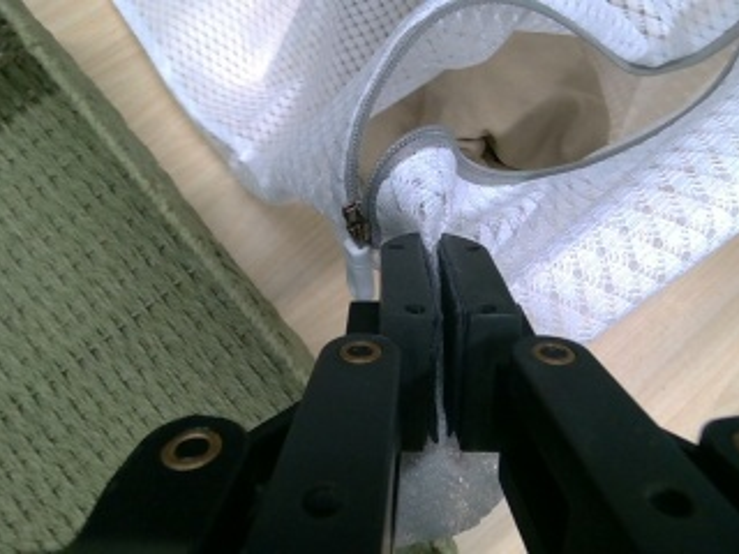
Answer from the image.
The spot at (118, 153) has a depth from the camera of 0.209 metres.
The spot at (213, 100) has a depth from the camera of 0.336 metres.
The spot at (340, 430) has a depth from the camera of 0.061 metres.
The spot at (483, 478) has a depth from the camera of 0.099 metres.
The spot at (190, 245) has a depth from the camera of 0.203 metres.
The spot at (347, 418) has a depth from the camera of 0.063 metres.
